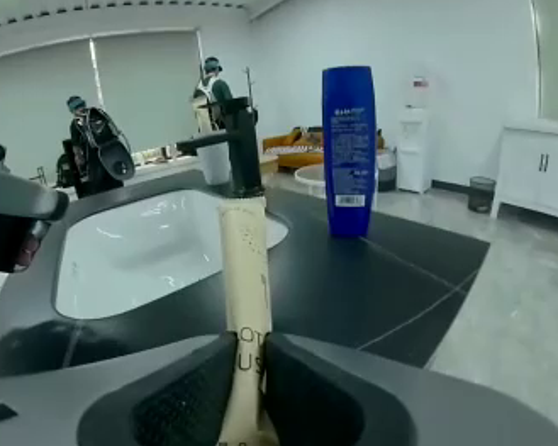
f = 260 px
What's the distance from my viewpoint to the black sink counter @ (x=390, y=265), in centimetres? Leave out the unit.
23.9

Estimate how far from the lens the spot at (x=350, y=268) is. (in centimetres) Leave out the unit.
24.2

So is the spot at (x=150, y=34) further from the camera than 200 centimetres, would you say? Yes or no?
yes

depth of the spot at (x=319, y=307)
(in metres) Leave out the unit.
0.199

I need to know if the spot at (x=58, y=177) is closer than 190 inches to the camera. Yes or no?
yes

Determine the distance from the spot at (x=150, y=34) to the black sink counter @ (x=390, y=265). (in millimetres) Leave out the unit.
4716

